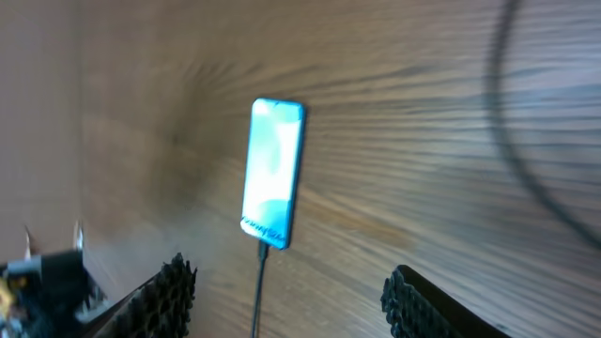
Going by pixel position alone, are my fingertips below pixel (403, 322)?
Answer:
No
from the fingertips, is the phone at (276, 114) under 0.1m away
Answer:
No
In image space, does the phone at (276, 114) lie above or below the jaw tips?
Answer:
Above
